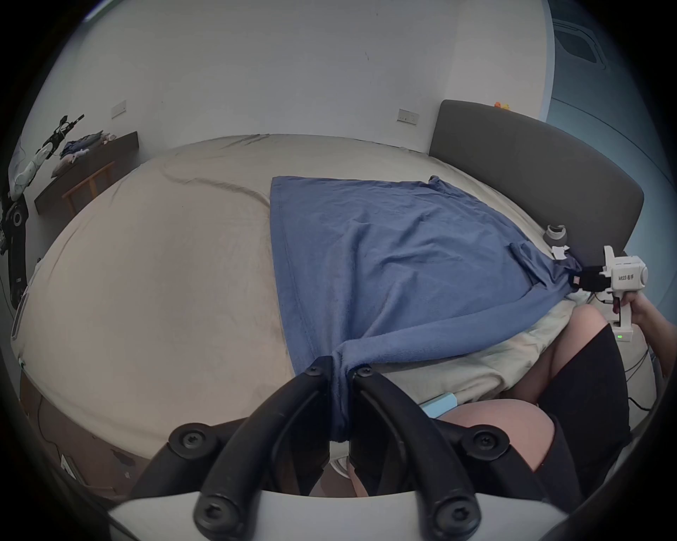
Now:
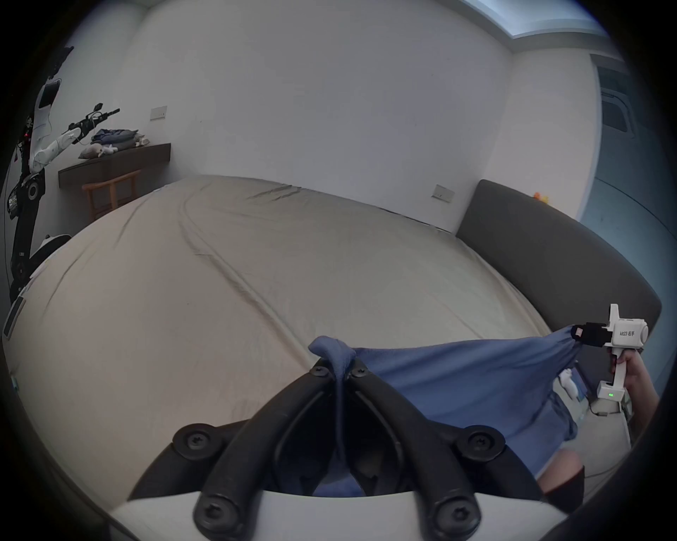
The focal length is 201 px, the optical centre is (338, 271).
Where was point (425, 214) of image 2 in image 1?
[394, 138]
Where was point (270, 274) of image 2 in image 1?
[251, 178]
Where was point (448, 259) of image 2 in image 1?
[419, 165]
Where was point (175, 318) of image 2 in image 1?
[172, 217]
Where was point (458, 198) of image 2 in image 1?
[423, 119]
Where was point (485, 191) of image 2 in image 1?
[449, 109]
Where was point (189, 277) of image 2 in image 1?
[180, 195]
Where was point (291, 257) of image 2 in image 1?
[268, 168]
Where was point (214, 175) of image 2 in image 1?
[184, 145]
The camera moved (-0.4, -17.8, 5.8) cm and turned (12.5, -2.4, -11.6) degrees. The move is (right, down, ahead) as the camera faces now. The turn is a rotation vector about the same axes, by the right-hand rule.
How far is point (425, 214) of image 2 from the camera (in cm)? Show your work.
Same point in image 1: (394, 138)
Lens distortion: too large to triangulate
Estimated depth ≈ 133.9 cm
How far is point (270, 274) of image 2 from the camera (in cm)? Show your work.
Same point in image 1: (251, 178)
Lens distortion: too large to triangulate
Estimated depth ≈ 43.5 cm
